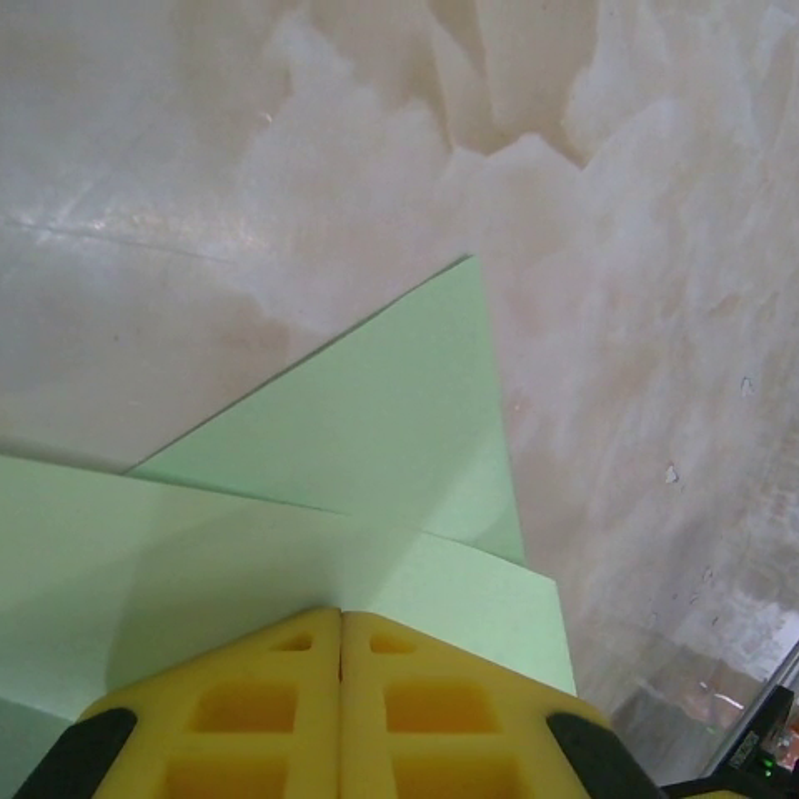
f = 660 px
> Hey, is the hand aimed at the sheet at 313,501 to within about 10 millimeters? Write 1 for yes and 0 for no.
0
